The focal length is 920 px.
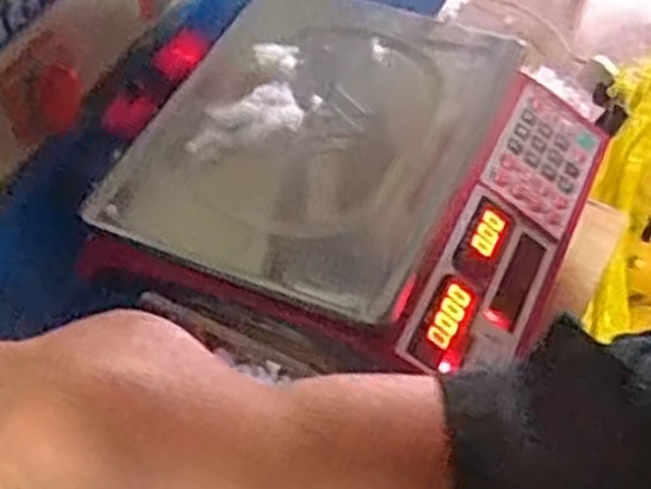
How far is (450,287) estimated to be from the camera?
0.63 m

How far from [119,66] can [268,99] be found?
0.12 metres

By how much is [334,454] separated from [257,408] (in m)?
0.03

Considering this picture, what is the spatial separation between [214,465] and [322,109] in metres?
0.44

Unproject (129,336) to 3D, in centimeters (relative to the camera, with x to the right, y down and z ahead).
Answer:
(-6.1, 2.9, 28.8)

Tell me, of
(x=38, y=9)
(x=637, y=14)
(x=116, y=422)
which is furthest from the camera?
(x=637, y=14)

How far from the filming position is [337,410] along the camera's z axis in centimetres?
28.4

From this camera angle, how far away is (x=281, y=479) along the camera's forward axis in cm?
27.1

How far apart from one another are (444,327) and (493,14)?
3.463 feet

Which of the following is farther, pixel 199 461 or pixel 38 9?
pixel 38 9

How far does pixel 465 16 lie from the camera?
154.9 cm

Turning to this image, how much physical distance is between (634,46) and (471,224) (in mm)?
1088

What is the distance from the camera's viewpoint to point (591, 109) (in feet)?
4.66

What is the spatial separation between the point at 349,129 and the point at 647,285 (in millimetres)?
602

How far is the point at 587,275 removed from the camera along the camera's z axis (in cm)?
71.2

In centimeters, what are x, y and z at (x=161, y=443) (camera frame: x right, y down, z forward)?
(-4.7, 5.7, 26.5)

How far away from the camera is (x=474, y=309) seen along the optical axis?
62.7 cm

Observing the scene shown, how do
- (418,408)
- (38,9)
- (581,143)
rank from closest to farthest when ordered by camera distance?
(418,408) < (38,9) < (581,143)

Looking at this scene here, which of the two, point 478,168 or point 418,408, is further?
point 478,168

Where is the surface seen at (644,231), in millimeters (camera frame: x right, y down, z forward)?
(398, -16, 1133)

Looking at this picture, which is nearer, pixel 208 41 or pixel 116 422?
pixel 116 422

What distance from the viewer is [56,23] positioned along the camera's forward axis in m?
0.62

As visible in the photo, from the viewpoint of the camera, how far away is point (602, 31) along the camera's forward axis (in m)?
1.62
